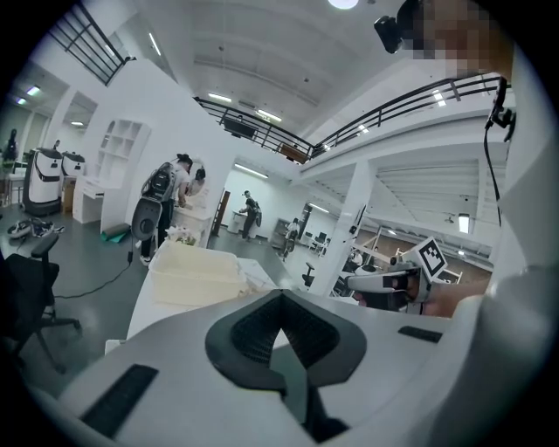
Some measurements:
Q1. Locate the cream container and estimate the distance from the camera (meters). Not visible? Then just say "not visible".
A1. 196,271, 0.61 metres

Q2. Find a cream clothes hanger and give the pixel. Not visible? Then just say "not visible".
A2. not visible

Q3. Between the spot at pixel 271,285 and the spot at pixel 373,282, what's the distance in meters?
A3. 0.71 metres.

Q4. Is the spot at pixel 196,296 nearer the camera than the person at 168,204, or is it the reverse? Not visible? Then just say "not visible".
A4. The spot at pixel 196,296.

